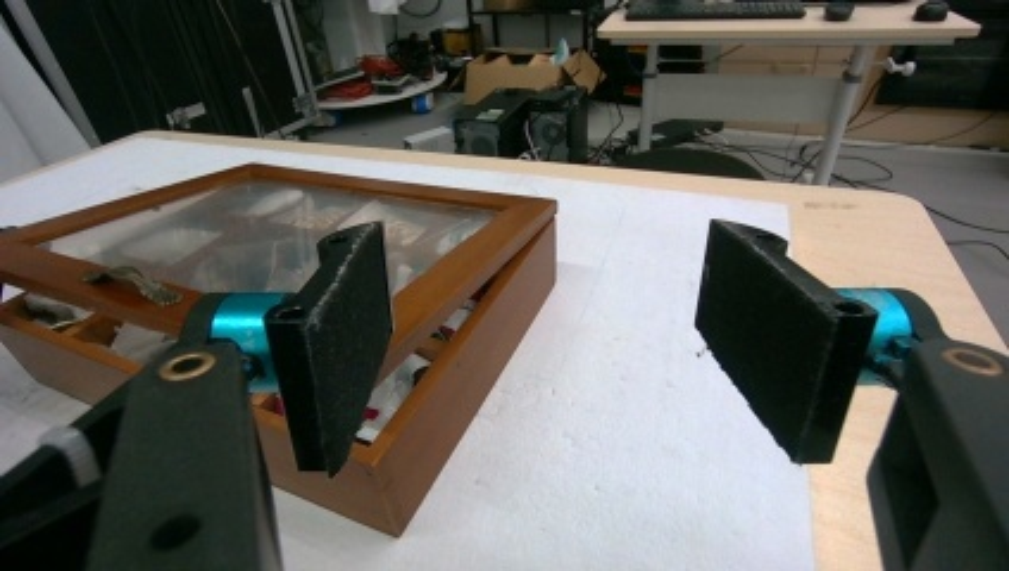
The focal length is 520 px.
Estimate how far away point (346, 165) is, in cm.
56.4
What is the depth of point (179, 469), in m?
0.053
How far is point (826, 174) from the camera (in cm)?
160.9
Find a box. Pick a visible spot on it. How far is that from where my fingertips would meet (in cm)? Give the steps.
Where the fingertips would meet: at (545, 315), depth ≈ 11.2 cm
Box: at (512, 67), depth ≈ 246.6 cm
Forward = object depth − fingertip depth = 246.6 − 11.2 = 235.4 cm
Right of the fingertips ≈ 3.2 cm
Down from the fingertips ≈ -104.3 cm
Distance = √(forward² + right² + down²) = √(235.4² + 3.2² + (-104.3)²) = 257.5 cm
